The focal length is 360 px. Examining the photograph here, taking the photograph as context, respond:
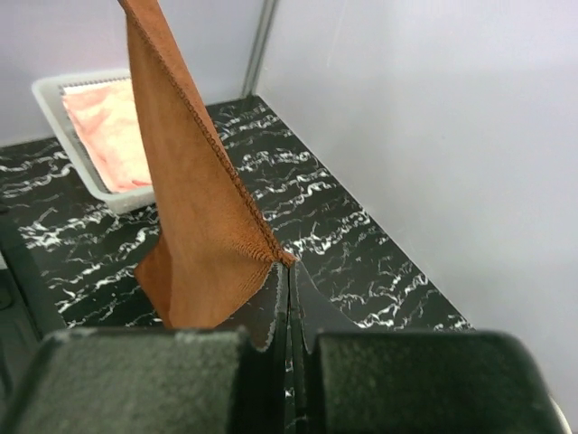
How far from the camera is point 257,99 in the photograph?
1085 millimetres

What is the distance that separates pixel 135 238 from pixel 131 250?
0.091 feet

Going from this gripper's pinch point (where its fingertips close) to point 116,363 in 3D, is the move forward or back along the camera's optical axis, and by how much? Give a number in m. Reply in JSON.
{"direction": "back", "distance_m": 0.117}

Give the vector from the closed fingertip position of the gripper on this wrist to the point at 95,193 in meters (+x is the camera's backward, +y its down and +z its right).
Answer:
(-0.457, -0.066, -0.339)

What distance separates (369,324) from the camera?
74.5cm

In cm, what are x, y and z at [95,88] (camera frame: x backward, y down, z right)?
(-76.5, -29.0, -43.2)

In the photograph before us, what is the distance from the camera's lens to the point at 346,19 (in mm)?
776

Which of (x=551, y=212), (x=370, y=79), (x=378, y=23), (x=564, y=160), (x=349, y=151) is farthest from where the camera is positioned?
(x=349, y=151)

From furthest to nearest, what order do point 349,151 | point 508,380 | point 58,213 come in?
1. point 349,151
2. point 58,213
3. point 508,380

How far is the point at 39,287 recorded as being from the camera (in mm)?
587

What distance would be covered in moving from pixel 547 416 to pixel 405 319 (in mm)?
811

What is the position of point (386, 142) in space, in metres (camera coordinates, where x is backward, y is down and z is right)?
(-0.821, -0.182, 0.219)

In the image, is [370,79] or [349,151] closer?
[370,79]

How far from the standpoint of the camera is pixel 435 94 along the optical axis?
69.4 centimetres

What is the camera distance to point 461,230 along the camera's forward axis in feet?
2.51

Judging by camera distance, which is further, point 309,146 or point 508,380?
point 309,146

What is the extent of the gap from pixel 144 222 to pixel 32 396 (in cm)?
74.3

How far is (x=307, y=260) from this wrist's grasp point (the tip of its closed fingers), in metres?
0.65

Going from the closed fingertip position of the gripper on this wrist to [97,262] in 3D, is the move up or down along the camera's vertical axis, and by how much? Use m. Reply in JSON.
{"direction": "down", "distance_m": 0.057}

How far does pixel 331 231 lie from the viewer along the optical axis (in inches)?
34.09

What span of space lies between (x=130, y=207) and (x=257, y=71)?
59.4 cm

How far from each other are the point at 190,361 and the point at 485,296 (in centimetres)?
87.5

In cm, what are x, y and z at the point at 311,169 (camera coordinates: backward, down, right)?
(-97.4, -14.1, 5.1)

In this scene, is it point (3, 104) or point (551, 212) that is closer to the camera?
point (551, 212)

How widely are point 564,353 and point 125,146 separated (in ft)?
3.27

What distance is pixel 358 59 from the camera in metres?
0.79

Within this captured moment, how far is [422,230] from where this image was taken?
0.84 meters
